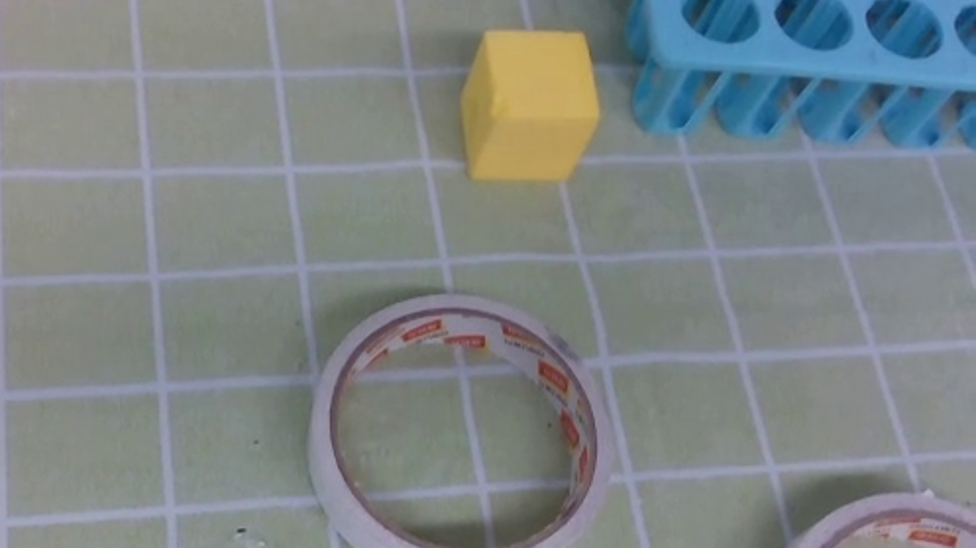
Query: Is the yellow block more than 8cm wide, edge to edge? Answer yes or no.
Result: no
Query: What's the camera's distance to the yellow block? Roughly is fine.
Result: 44cm
